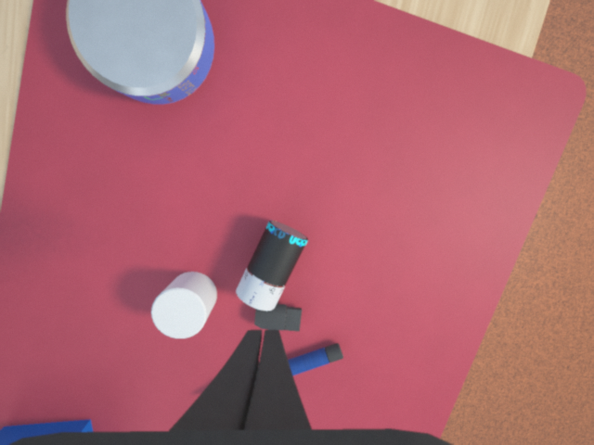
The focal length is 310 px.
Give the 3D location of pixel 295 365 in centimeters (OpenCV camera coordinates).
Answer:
(-0.1, 12.0, 25.9)

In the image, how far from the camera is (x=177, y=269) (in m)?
0.253

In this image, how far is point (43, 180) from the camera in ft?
0.779

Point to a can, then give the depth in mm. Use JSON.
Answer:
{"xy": [144, 45], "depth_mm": 193}

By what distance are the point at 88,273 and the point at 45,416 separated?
0.140 metres

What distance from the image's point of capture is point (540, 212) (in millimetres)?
1009

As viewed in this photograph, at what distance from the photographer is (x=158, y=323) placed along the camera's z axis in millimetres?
221

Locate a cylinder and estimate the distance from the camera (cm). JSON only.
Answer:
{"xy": [184, 305], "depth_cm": 22.0}

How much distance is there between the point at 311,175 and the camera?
0.245 metres

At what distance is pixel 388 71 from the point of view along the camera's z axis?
0.234 meters

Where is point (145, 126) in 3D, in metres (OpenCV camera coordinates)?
(-0.115, -0.073, 0.234)

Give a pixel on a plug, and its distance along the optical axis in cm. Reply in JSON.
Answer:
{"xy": [279, 318], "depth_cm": 24.9}

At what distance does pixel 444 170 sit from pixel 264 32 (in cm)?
17.3

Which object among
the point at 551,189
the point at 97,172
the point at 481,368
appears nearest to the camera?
the point at 97,172

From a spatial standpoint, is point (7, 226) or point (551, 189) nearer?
point (7, 226)

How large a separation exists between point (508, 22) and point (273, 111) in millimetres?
190

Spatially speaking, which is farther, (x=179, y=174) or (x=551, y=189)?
(x=551, y=189)

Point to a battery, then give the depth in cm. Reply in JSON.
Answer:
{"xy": [271, 265], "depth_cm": 22.2}

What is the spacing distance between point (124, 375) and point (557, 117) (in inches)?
16.37

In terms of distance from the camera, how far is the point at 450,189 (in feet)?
0.824

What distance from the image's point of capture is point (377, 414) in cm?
28.4
